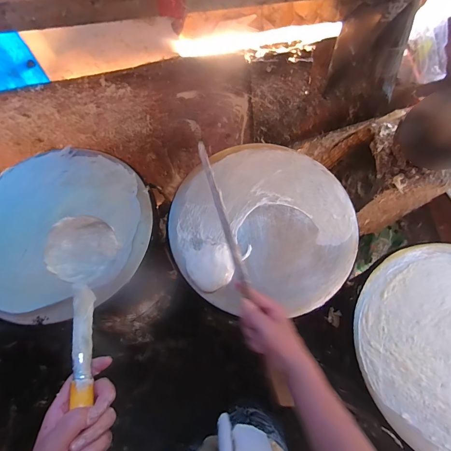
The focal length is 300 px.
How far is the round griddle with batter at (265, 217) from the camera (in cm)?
59.9
